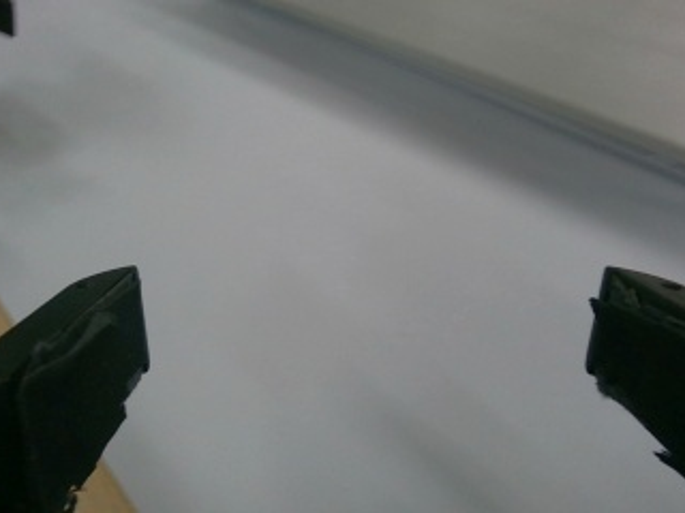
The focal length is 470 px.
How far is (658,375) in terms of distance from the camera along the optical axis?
2.97 inches

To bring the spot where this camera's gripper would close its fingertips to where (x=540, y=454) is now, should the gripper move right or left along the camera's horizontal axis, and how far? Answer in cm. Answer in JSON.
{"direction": "right", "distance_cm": 6.1}

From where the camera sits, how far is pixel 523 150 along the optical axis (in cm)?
23.4

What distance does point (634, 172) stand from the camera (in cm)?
21.8

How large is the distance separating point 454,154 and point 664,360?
0.178 m

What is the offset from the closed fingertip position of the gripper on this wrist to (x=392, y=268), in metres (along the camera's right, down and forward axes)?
(0.017, -0.001, 0.091)

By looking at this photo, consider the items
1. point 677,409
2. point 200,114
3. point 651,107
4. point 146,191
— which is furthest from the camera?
point 200,114

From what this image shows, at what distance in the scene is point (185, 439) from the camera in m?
0.171

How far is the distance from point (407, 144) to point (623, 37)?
0.428 ft

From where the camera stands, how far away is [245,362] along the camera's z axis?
0.186 m

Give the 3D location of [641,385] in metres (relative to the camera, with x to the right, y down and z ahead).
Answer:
(0.050, 0.022, 0.079)

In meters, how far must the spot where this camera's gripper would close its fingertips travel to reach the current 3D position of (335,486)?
0.084

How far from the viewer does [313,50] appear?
12.08 inches

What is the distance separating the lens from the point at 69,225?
0.785ft

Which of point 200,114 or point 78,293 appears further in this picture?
point 200,114

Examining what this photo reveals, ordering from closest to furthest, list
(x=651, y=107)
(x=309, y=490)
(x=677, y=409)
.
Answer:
(x=677, y=409) < (x=309, y=490) < (x=651, y=107)

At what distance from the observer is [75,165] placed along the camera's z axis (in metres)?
0.266

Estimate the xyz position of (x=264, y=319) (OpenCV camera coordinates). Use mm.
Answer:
(-33, 27, 195)

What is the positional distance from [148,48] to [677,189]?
1.114ft

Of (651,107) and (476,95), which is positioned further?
(476,95)

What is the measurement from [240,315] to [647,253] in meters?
0.170

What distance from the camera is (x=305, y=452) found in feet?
0.538

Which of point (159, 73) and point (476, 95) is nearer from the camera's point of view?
point (476, 95)

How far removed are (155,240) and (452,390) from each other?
15.5 cm

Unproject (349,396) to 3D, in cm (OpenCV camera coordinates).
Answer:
(0.3, 5.2, 17.4)

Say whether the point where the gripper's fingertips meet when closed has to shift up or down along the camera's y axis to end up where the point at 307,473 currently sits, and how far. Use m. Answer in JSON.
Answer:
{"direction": "down", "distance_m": 0.069}

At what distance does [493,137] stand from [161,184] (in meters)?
0.177
